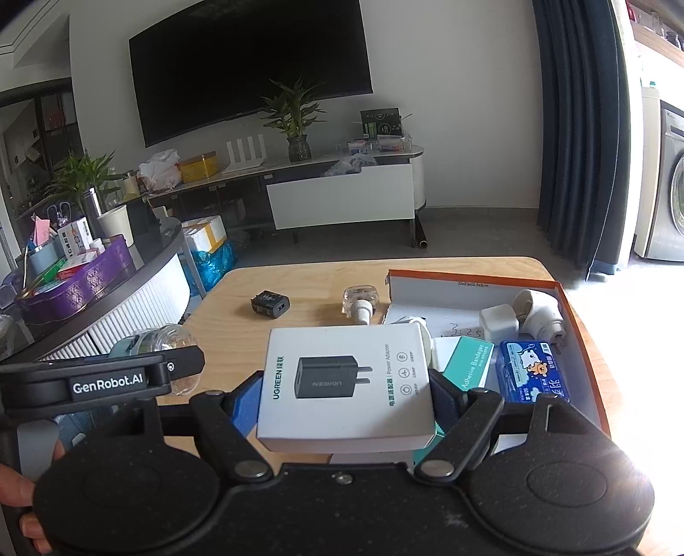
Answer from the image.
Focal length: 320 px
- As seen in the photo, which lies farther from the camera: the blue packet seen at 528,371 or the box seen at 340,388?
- The blue packet
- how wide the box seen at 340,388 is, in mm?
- ~64 mm
